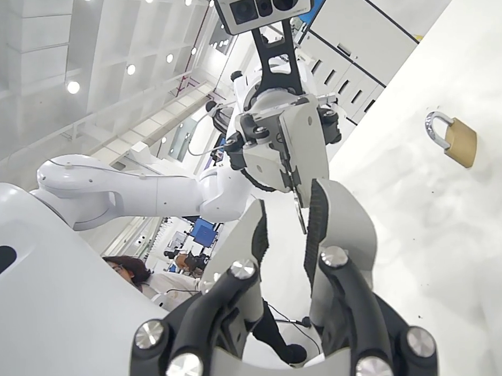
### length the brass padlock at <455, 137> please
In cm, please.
6.3 cm

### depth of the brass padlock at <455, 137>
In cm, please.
25.2 cm

